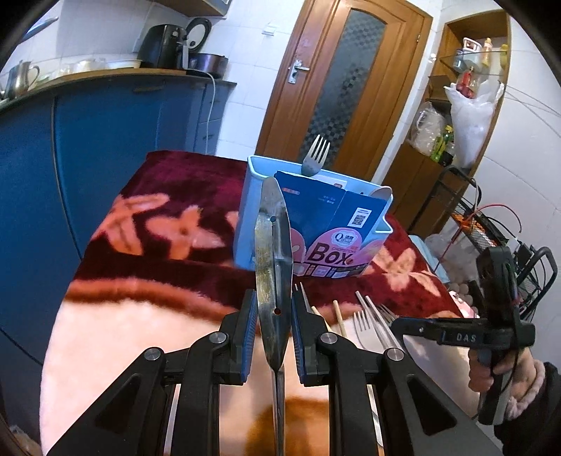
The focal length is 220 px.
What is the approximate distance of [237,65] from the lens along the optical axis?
1.094 meters

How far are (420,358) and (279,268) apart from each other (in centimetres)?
23.1

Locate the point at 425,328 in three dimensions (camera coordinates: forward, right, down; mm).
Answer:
(172, 156, 92)

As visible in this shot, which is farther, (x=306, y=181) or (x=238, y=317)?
(x=306, y=181)

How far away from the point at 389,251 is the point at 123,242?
430 mm

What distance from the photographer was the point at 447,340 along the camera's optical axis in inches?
5.24

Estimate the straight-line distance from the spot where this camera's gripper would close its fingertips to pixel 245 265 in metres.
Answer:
0.114

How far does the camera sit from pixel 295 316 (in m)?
0.099

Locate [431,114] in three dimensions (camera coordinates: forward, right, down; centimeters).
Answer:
(86.5, 91.9, -73.6)

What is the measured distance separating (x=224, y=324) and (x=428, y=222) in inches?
34.69

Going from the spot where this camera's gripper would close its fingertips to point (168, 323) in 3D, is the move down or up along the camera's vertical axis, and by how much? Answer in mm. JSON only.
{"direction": "down", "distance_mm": 38}

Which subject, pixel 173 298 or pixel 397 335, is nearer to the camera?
pixel 173 298

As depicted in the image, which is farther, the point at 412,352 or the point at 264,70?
the point at 264,70

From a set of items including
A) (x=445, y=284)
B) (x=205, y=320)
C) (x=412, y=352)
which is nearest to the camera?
(x=205, y=320)

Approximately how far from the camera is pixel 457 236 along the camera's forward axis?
22.97 inches

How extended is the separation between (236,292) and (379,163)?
5.019 feet

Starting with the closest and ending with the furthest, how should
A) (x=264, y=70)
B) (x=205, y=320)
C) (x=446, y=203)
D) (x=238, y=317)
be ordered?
(x=238, y=317), (x=205, y=320), (x=446, y=203), (x=264, y=70)

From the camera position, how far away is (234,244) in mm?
260

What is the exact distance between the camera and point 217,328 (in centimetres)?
17.3

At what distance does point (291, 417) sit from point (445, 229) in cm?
87.0

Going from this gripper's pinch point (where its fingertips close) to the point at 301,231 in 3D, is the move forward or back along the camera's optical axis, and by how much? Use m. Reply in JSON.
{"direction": "forward", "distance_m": 0.077}

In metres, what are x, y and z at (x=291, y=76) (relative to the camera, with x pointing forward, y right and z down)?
(1.099, 0.099, -1.043)

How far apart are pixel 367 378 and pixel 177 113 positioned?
3.424ft

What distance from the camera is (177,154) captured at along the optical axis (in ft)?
1.380

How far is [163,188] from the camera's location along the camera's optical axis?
1.007 ft

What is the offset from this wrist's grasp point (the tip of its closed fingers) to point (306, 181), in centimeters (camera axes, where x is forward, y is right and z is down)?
(4.7, 2.7, -8.4)

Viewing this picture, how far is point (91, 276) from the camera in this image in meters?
0.160
